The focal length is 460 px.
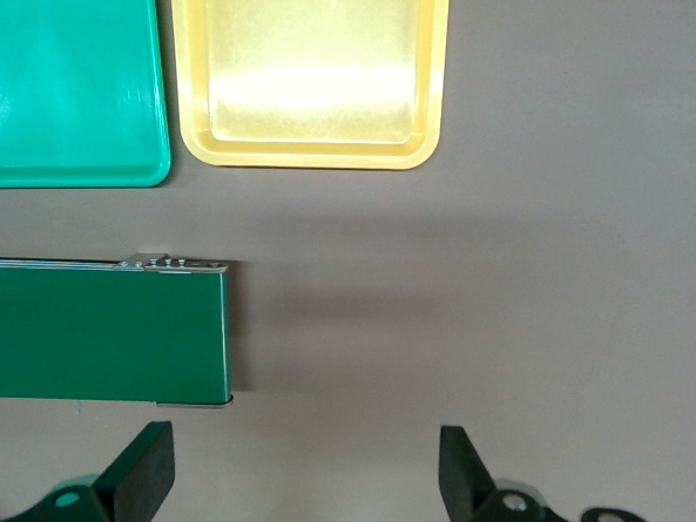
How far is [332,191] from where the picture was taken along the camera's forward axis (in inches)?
19.88

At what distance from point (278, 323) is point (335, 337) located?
7.0 cm

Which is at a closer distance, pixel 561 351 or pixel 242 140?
pixel 242 140

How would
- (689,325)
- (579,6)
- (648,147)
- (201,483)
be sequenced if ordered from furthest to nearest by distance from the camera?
(201,483), (689,325), (648,147), (579,6)

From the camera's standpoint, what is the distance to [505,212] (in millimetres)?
511

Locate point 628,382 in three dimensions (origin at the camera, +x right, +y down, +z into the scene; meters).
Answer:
(0.348, 0.152, 0.562)

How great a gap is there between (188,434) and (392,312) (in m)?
0.310

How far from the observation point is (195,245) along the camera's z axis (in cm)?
51.9

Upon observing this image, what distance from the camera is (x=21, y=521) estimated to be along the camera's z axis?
0.335 ft

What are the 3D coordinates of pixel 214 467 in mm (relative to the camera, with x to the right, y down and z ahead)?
(-178, 274, 590)

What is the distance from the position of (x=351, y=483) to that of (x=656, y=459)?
1.311 feet

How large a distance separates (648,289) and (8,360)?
723mm

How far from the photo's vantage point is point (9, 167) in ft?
1.619

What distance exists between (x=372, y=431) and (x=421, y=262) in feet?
0.752

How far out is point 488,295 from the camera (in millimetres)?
534

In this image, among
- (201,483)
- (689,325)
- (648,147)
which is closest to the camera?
(648,147)

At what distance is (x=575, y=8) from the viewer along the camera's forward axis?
462mm

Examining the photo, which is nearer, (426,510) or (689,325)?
(689,325)

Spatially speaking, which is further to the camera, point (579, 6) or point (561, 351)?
point (561, 351)

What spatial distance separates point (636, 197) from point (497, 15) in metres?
0.250

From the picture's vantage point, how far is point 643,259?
1.722 feet

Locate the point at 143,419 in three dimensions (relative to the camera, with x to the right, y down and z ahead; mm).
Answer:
(-263, 204, 573)

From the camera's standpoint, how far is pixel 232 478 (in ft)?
1.951
